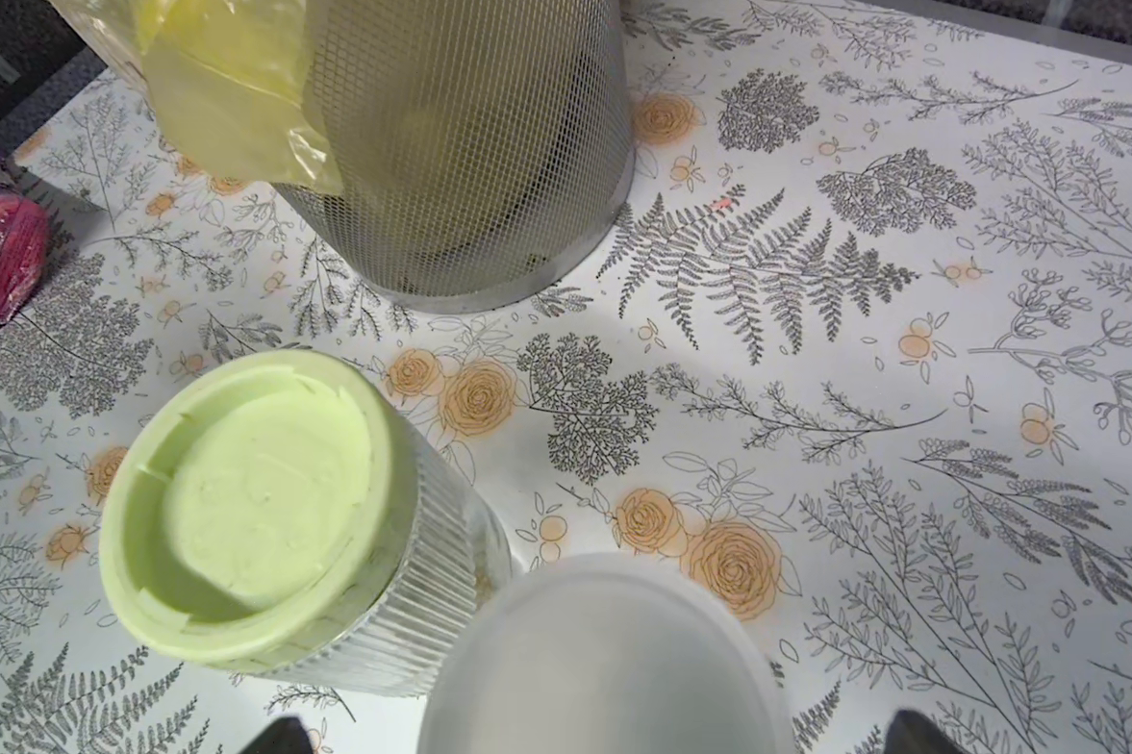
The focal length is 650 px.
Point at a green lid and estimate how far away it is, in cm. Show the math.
Pixel: (262, 499)
Opposite edges: (122, 463), (400, 555)
Size in pixels = sqrt((400 - 122)^2 + (555 - 463)^2) = 293 px
Actual size: about 8.0 cm
Depth = focal length * actual size / size in pixels = 650 * 8.0 / 293 = 17.7 cm
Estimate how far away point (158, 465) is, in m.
0.176
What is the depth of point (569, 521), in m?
0.297
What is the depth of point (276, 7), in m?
0.157
